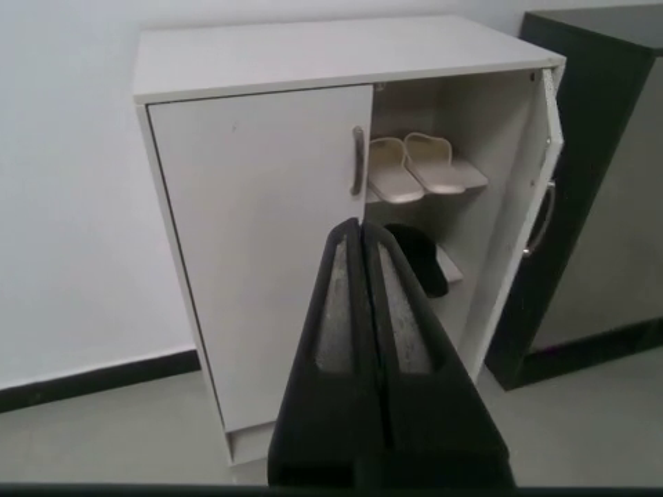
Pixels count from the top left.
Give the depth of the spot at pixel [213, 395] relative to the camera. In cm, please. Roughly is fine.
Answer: 67
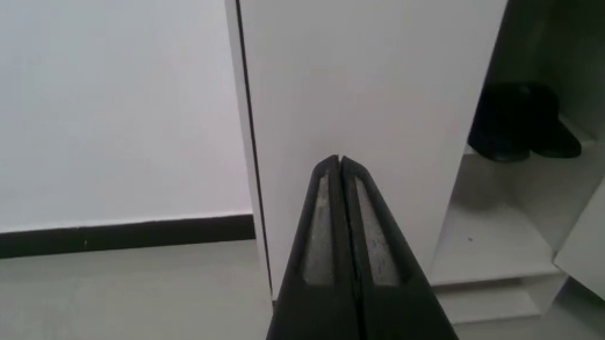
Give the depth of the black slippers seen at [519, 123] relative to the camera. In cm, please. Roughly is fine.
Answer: 51
